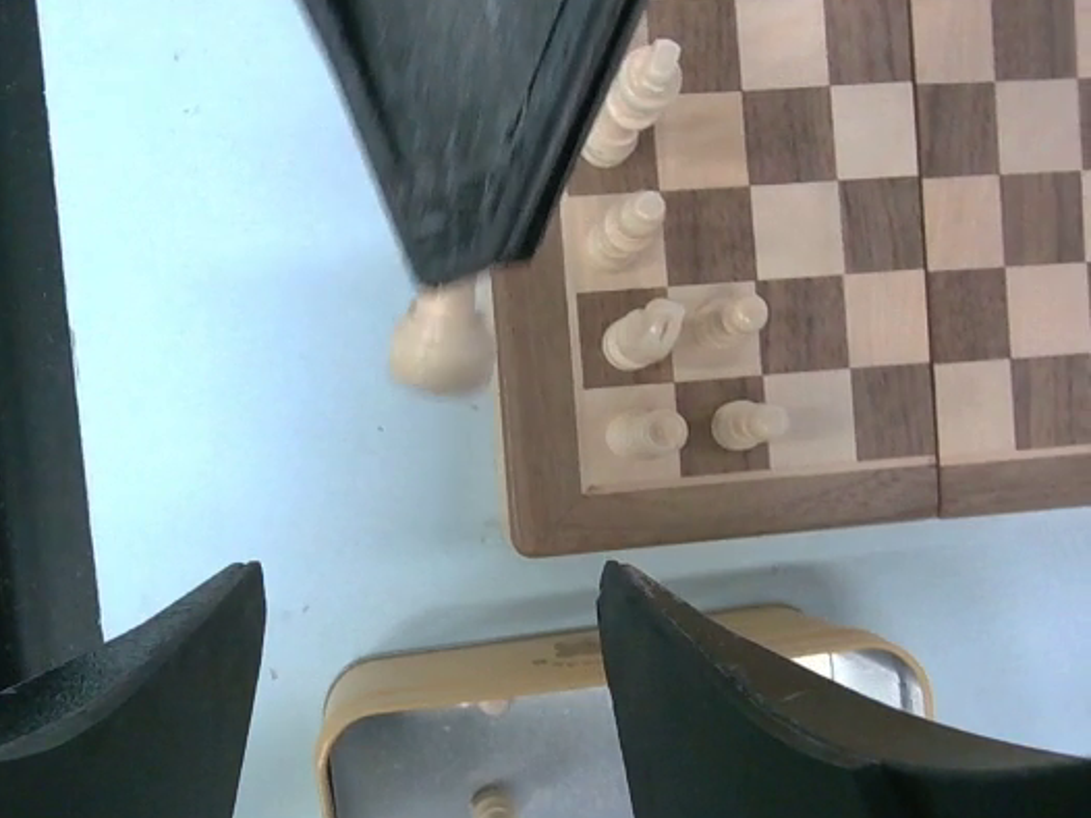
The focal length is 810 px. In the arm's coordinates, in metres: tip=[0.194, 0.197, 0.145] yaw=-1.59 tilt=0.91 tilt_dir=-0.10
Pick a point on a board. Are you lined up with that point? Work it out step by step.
Board: at (785, 160)
Going straight down, the gripper lands at: (393, 543)
Offset right in the image ≈ 0.125 m
Offset up in the image ≈ 0.123 m
Image right, in the arm's axes = (cos(yaw), sin(yaw)) = (cos(-1.59), sin(-1.59)) = (-0.019, -1.000)
Image up, in the arm's axes = (-sin(yaw), cos(yaw)) = (1.000, -0.019)
Move = offset right × image right + offset up × image up = 0.125 × (-0.019, -1.000) + 0.123 × (1.000, -0.019) = (0.121, -0.127) m
Goal = tip + move = (0.194, 0.197) + (0.121, -0.127) = (0.315, 0.070) m
Length of the move = √(0.121² + (-0.127)²) = 0.175 m
Lined up (within 0.02 m)? 0.175 ≥ 0.02, so no
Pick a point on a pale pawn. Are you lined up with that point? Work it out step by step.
Pale pawn: at (743, 422)
Going straight down, the gripper lands at: (393, 543)
Offset right in the image ≈ 0.102 m
Offset up in the image ≈ 0.038 m
Image right, in the arm's axes = (cos(yaw), sin(yaw)) = (cos(-1.59), sin(-1.59)) = (-0.019, -1.000)
Image up, in the arm's axes = (-sin(yaw), cos(yaw)) = (1.000, -0.019)
Move = offset right × image right + offset up × image up = 0.102 × (-0.019, -1.000) + 0.038 × (1.000, -0.019) = (0.036, -0.103) m
Goal = tip + move = (0.194, 0.197) + (0.036, -0.103) = (0.230, 0.094) m
Length of the move = √(0.036² + (-0.103)²) = 0.109 m
Lined up (within 0.02 m)? 0.109 ≥ 0.02, so no
